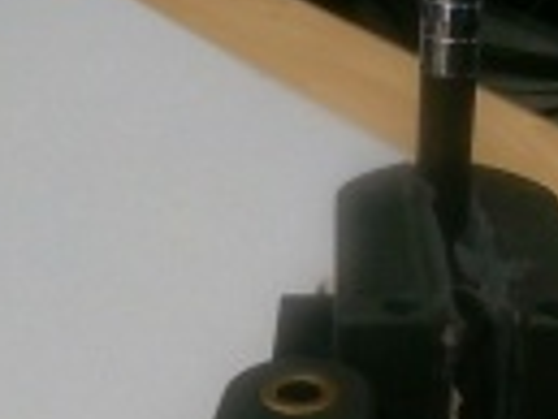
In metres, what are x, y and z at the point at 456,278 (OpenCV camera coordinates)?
(0.017, 0.006, 0.087)

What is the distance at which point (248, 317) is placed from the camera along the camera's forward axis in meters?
0.377

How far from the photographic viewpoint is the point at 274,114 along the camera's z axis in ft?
1.593

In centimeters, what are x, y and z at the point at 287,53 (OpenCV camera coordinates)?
(0.6, -9.5, 57.2)

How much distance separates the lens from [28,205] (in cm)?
43.7

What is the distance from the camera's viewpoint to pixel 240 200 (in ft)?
1.420

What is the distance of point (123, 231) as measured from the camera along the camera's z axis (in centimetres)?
42.0

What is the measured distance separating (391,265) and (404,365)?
0.44 inches

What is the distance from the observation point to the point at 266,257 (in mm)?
403

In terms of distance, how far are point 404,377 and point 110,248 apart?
1.131ft

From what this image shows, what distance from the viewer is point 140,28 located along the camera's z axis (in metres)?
0.562

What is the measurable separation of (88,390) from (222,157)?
0.148 meters

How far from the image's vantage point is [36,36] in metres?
0.556

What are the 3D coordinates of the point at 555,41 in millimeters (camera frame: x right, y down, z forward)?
(548, -333, 1821)

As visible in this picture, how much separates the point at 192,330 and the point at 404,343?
0.301m

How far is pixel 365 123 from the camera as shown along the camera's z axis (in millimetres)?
513

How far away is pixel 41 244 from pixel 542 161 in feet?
0.825
